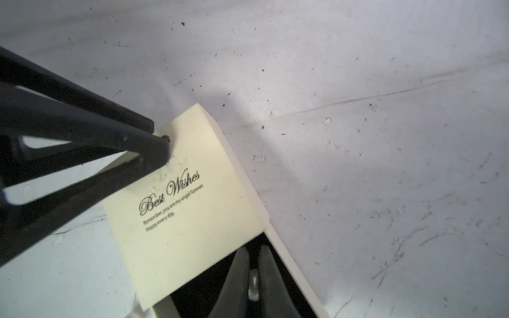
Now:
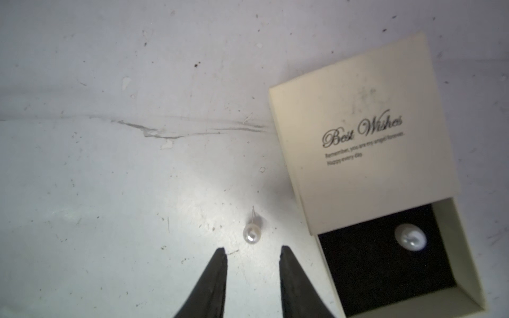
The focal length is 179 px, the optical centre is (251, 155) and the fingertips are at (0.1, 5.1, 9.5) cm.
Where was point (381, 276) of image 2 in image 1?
out of view
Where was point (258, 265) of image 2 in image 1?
out of view
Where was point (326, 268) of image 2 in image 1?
out of view
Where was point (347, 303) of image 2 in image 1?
out of view
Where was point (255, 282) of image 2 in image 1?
out of view
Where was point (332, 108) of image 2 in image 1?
[143, 180]
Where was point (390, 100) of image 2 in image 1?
[186, 160]
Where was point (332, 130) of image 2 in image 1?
[146, 198]
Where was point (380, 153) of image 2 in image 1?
[188, 208]
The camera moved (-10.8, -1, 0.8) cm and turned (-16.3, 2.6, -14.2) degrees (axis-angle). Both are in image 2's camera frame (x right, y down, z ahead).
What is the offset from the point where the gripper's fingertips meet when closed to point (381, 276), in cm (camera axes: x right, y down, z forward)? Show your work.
In image 1: out of view, so can't triangulate
Depth ≈ 11.3 cm
Right of the camera ≈ 8.3 cm
Down from the camera ≈ 7.2 cm
Offset = (right, down, depth) - fingertips = (8.3, 7.2, 11.3) - (0.1, 5.1, 9.5) = (8.2, 2.1, 1.8) cm
If I closed now, would that point be between the fingertips? no
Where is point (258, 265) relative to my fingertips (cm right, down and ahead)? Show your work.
In image 1: out of view, so can't triangulate
Depth ≈ 14.2 cm
Right of the camera ≈ 0.6 cm
Down from the camera ≈ 8.2 cm
Offset = (right, down, depth) - fingertips = (0.6, 8.2, 14.2) - (0.1, 5.1, 9.5) = (0.5, 3.1, 4.7) cm
If I closed now, would that point be between the fingertips? no
